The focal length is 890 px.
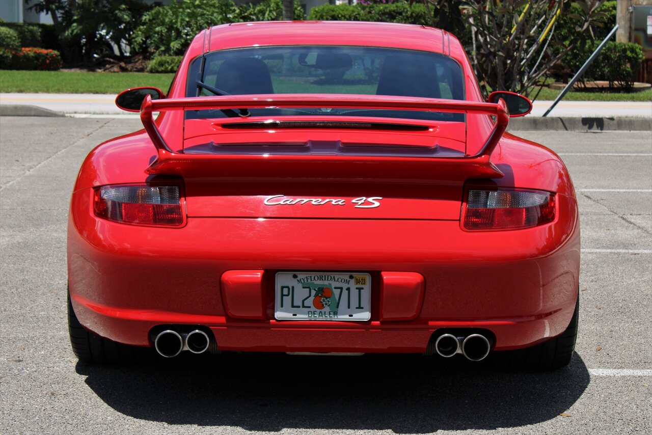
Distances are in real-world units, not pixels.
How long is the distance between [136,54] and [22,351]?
2752 centimetres

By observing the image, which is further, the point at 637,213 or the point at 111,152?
the point at 637,213

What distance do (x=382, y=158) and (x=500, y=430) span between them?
1.13 meters

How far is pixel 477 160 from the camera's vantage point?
3.14m

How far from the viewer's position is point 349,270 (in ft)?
10.3

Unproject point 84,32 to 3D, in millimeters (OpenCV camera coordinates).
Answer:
(-8125, -6220, 29828)

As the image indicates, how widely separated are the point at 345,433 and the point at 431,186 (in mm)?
973

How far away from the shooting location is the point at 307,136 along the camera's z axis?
3396 millimetres

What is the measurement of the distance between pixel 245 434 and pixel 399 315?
734mm

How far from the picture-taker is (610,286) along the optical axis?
17.9ft

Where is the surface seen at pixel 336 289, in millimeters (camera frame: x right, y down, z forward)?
(39, 256, 3166)

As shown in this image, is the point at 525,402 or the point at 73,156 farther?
the point at 73,156

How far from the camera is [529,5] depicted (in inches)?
557

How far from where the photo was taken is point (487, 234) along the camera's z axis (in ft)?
10.5

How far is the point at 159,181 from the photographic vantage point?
3.23 m

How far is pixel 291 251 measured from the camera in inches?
122

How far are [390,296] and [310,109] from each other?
1159 mm

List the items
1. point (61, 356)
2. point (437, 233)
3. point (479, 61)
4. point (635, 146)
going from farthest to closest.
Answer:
point (479, 61) → point (635, 146) → point (61, 356) → point (437, 233)

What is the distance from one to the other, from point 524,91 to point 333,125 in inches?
491

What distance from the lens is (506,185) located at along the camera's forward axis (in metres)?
3.26

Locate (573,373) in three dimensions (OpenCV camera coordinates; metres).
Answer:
(1.11, 0.70, 3.98)

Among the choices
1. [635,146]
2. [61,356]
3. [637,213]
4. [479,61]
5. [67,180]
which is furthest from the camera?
[479,61]

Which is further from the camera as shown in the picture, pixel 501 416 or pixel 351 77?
pixel 351 77
